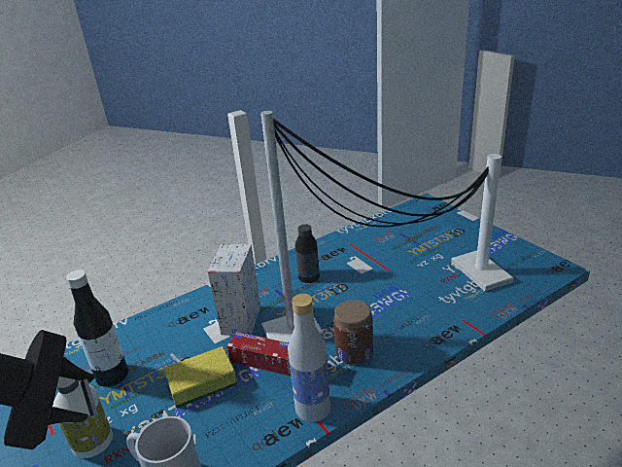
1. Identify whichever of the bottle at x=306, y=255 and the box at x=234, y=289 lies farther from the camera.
the bottle
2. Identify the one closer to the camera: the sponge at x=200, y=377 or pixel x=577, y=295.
the sponge at x=200, y=377
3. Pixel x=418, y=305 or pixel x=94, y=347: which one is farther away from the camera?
pixel x=418, y=305
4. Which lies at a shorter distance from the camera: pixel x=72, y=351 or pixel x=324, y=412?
pixel x=324, y=412
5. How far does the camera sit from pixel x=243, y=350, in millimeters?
975 mm
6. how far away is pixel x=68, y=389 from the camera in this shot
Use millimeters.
793 mm
